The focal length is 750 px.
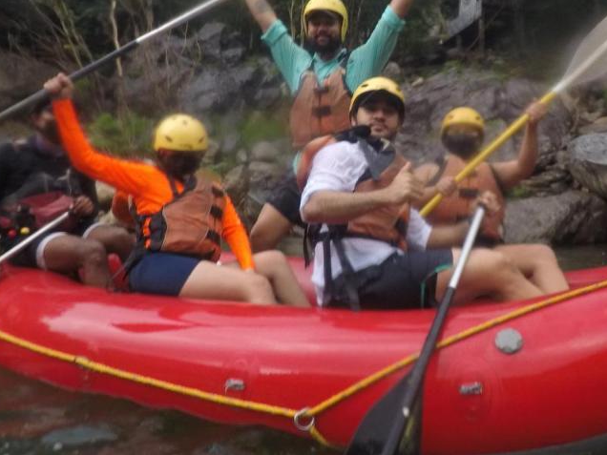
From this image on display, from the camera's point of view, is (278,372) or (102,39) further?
(102,39)

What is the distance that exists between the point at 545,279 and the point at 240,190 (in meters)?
8.36

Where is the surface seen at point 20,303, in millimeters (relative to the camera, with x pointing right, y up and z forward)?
(-1395, -367, 3947)

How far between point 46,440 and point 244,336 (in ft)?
2.79

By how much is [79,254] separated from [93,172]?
23.5 inches

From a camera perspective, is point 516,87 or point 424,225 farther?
point 516,87

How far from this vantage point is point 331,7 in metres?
4.03

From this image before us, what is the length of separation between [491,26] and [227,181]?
27.4 ft

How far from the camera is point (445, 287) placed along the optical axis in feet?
10.3

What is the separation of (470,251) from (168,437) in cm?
143

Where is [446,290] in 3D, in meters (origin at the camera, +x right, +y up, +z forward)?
(0.56, -0.24, 2.90)

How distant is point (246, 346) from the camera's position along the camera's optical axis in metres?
3.07

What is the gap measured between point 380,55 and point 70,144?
172 centimetres

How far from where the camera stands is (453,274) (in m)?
2.93

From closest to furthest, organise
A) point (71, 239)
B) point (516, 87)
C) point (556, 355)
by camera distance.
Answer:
point (556, 355) < point (71, 239) < point (516, 87)

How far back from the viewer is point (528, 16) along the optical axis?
50.5 ft

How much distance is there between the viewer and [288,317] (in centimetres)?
313

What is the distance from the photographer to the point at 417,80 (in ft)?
52.1

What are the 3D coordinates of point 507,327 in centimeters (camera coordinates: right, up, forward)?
(74, -36, 271)

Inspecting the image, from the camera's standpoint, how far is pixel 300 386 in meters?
2.91

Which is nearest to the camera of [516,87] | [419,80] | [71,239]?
[71,239]

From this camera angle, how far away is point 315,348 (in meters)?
2.93

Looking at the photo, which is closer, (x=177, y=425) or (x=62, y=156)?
(x=177, y=425)
